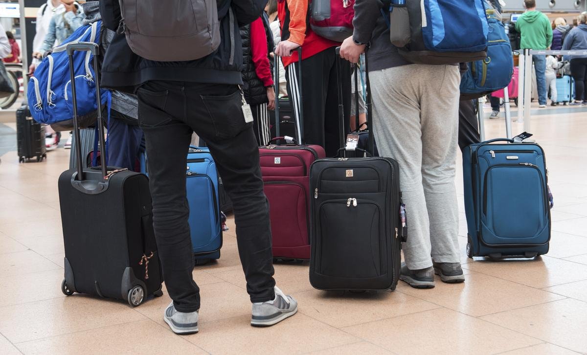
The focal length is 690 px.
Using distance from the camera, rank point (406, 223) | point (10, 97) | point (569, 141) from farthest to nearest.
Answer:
1. point (10, 97)
2. point (569, 141)
3. point (406, 223)

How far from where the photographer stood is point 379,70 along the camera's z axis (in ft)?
9.02

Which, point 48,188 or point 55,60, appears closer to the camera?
point 55,60

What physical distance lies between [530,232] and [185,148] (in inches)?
65.8

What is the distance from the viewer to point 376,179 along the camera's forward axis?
8.59 feet

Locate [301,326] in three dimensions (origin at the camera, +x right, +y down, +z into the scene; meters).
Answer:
(0.03, 0.51, 2.38)

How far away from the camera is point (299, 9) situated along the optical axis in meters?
3.31

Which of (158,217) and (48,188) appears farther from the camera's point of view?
(48,188)

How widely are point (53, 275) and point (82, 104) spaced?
2.65 ft

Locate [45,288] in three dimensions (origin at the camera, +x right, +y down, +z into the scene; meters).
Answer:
(-1.06, 0.48, 2.96)

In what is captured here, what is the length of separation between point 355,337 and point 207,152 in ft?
4.58

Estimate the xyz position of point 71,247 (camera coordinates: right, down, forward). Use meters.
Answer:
(-0.89, 0.28, 2.78)

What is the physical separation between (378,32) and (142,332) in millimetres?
1459

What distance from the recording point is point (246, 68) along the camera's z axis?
152 inches

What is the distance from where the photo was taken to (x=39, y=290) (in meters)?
2.92

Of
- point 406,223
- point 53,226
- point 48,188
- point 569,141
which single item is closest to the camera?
point 406,223

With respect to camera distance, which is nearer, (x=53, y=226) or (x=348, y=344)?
(x=348, y=344)

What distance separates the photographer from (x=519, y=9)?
21.9 m

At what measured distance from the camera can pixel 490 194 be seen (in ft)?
10.3

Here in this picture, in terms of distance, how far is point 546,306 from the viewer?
2.53 metres

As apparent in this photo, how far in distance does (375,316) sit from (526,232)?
102 cm

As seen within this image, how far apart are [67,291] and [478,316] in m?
1.62

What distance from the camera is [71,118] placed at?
121 inches
